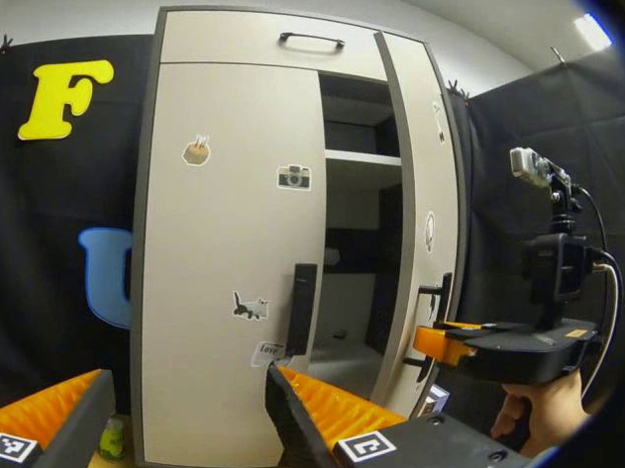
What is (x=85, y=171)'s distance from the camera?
0.668 m

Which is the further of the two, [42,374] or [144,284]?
[42,374]

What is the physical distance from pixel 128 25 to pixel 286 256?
107.7 centimetres

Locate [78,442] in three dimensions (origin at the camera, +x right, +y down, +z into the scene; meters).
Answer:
(-0.070, 0.088, 0.066)

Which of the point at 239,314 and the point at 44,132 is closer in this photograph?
the point at 239,314

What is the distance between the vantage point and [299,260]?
454 millimetres

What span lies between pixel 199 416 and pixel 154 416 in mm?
76

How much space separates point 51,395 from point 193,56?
52.5 cm

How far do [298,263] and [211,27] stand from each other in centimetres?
46.3

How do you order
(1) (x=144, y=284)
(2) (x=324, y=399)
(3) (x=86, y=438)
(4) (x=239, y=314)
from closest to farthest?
(3) (x=86, y=438) → (2) (x=324, y=399) → (1) (x=144, y=284) → (4) (x=239, y=314)

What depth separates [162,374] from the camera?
1.307ft

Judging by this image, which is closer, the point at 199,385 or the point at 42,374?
the point at 199,385

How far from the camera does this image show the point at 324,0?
1.087m

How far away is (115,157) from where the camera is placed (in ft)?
2.300

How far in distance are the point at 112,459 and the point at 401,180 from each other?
3.435 feet

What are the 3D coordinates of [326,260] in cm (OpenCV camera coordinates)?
(3.7, 7.4, 78.8)

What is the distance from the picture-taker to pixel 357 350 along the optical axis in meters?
0.770

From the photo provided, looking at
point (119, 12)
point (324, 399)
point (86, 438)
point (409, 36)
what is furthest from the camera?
point (119, 12)

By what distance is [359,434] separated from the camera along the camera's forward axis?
0.090 m

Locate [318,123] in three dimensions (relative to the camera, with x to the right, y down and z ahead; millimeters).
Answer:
(20, -190, 466)

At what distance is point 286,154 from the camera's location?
450 millimetres

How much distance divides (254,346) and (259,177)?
0.918 ft

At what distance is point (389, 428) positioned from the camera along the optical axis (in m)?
0.088
